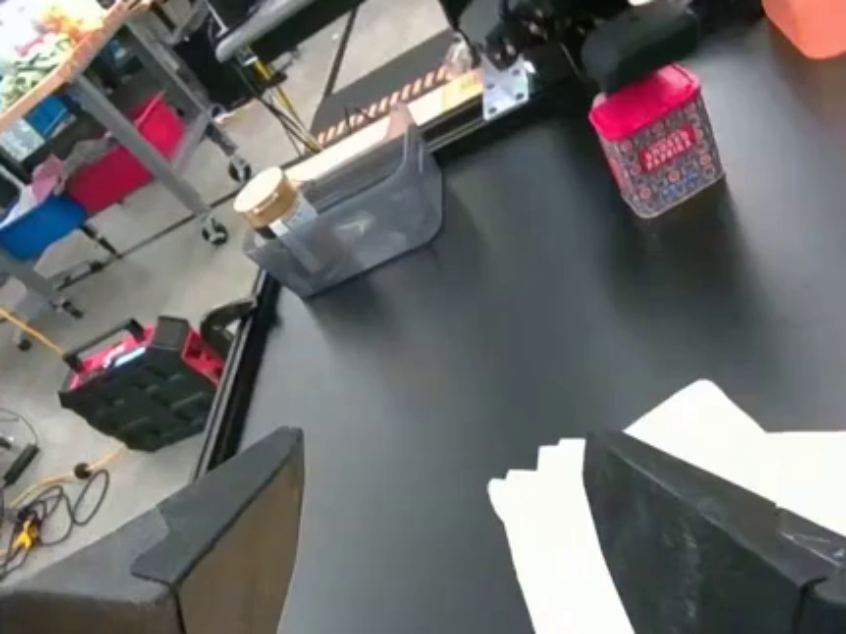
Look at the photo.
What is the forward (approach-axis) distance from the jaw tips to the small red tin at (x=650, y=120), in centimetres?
33.9 cm
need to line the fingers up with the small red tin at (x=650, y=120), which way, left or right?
right
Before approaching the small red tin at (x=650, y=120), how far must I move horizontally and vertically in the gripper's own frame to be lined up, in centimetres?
15.9 cm right, 5.0 cm up
